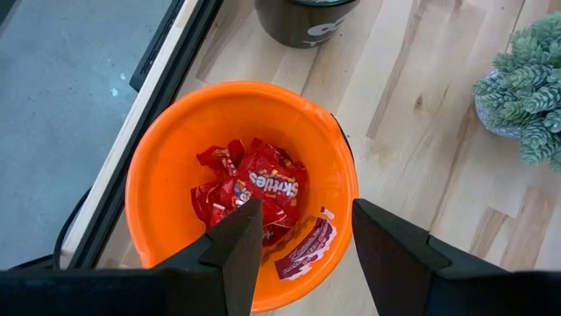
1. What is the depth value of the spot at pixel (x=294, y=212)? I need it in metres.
About 0.280m.
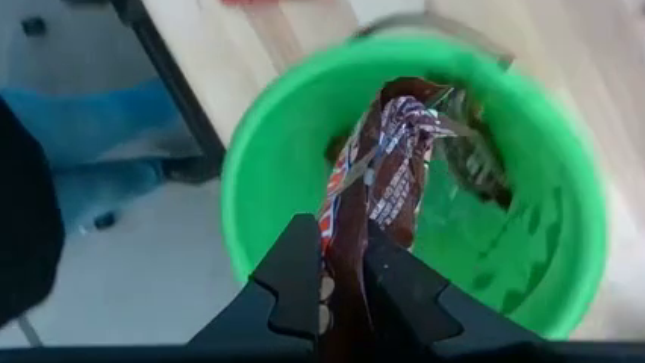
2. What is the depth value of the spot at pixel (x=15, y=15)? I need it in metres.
About 1.433m.
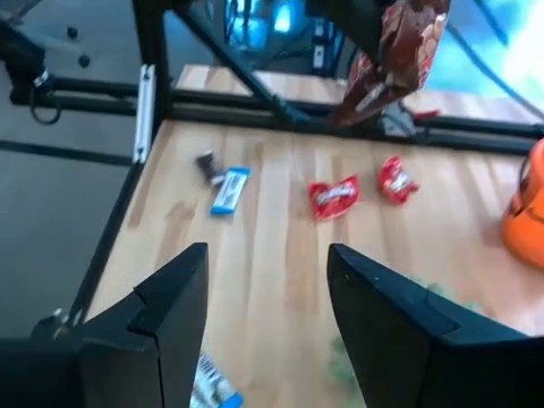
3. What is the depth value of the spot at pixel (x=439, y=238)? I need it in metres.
About 0.544m.
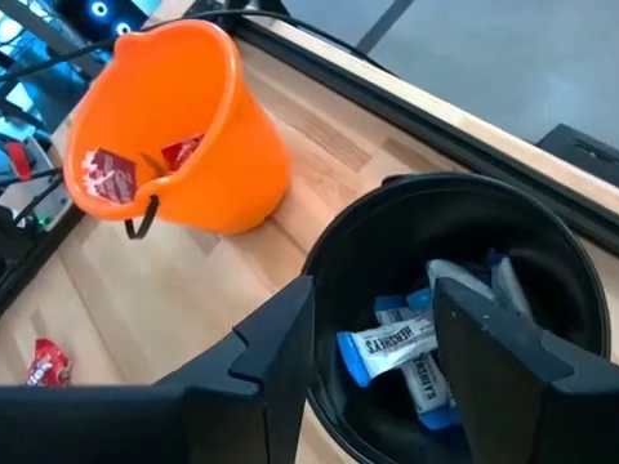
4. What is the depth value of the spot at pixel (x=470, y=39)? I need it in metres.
About 1.344m.
